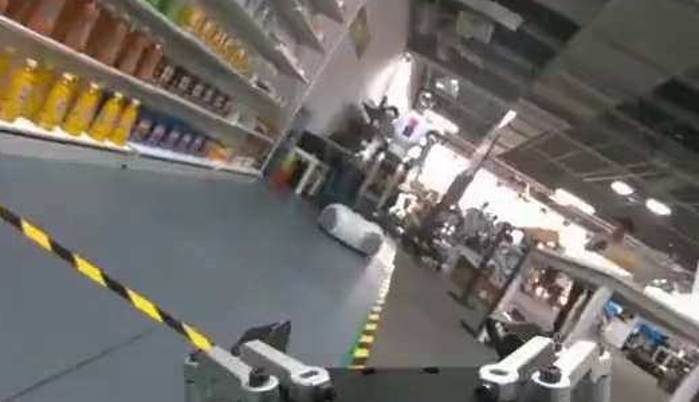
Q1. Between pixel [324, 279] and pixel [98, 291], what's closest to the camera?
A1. pixel [98, 291]

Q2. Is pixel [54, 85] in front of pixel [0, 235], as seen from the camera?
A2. no

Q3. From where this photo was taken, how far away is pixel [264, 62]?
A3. 3.92 m

